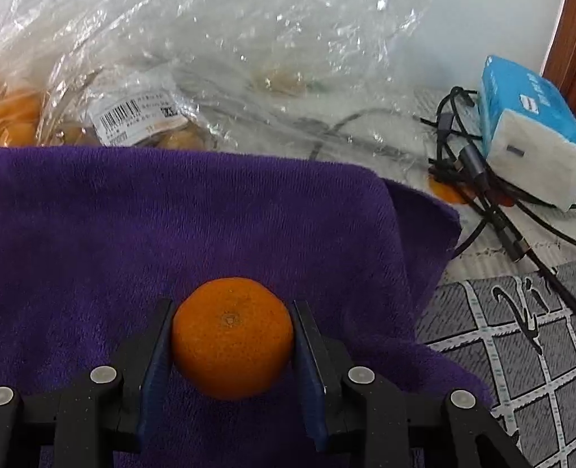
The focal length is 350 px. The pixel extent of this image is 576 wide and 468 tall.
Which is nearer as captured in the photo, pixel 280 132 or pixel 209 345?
pixel 209 345

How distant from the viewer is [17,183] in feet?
0.496

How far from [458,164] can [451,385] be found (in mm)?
176

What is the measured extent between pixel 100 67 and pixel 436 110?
273mm

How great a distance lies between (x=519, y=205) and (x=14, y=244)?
1.071 ft

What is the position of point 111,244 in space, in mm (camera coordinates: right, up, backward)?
(-86, -6, -155)

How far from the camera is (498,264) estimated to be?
17.9 centimetres

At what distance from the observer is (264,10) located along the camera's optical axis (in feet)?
0.623

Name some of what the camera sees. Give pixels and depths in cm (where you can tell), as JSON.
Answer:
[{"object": "round mandarin", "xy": [232, 337], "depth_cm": 9.2}, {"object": "blue tissue pack", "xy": [530, 130]}]

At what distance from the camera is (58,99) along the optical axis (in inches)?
6.96

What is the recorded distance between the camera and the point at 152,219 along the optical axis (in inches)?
6.36

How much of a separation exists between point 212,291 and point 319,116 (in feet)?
0.523

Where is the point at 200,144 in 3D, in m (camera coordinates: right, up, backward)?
(-0.046, 0.048, -0.177)

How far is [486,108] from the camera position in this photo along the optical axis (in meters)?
0.253

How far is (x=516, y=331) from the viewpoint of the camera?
15.2 centimetres

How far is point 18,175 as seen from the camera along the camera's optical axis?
0.491 feet

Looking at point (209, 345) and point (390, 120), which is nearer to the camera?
point (209, 345)
